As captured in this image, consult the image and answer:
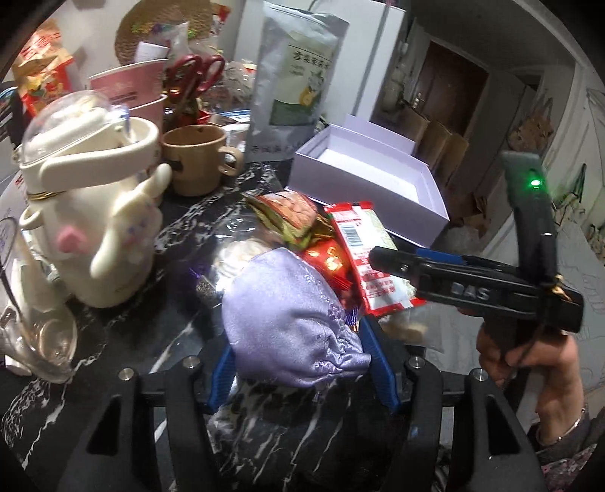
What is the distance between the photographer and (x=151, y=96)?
5.69 inches

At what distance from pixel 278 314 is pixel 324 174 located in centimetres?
23.0

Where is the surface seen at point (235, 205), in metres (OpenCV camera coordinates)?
(-0.081, -0.062, 0.273)

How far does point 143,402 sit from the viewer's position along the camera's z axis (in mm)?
54

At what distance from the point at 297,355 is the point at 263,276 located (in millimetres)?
35

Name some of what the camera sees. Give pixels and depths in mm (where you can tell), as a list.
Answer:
- gold-and-red snack packet (287, 216): 185 mm
- black marble-patterned table (159, 329): 153 mm
- cream rabbit-shaped bottle (95, 227)
- lilac satin pouch (287, 322): 87 mm
- small red sachet (329, 261): 189 mm

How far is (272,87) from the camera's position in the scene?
26.9 centimetres

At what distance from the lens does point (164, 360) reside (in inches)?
5.43

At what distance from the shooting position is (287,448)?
4.62 inches

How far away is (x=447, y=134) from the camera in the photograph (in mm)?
513

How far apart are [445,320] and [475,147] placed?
2.96m

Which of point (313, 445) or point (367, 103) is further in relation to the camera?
point (367, 103)

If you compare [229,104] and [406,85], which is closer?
[229,104]

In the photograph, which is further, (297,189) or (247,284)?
(297,189)

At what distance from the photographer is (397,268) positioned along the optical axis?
148mm

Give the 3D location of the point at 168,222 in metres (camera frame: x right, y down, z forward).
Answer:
(-0.150, -0.038, 0.230)

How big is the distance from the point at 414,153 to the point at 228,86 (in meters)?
0.54

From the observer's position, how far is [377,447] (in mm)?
124
